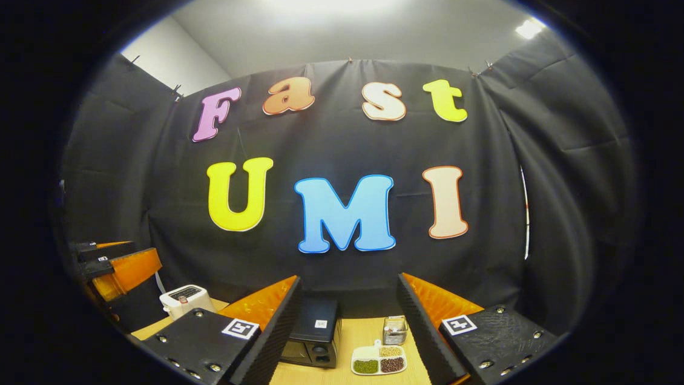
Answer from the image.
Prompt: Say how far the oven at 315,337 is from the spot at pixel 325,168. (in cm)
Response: ~58.1 centimetres

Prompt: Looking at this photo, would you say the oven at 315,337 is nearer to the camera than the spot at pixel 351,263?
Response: yes

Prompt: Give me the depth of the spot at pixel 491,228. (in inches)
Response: ~22.4 inches

